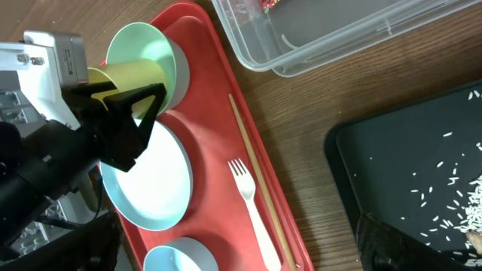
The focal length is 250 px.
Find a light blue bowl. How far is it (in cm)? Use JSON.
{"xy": [193, 259], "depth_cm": 33.0}
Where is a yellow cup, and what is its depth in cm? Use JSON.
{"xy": [132, 74], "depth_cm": 27.7}
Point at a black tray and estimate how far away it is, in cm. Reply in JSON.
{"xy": [388, 145], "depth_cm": 24.4}
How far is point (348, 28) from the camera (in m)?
0.16
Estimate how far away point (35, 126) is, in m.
0.41
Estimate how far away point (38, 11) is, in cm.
45.0
